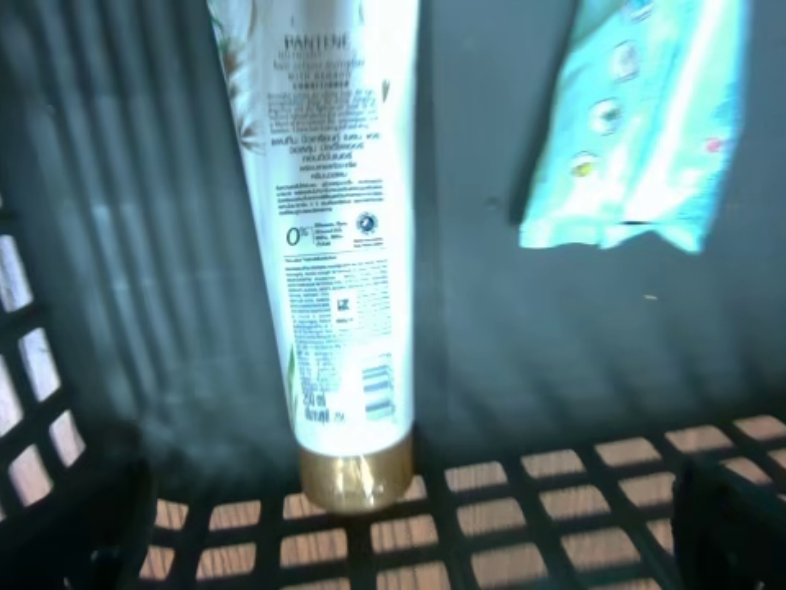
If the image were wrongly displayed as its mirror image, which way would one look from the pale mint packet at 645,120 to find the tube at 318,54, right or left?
right

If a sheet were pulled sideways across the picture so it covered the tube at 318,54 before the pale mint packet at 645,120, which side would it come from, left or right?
left

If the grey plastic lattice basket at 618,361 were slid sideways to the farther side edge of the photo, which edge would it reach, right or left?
left

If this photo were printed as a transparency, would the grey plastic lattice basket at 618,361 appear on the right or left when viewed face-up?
right

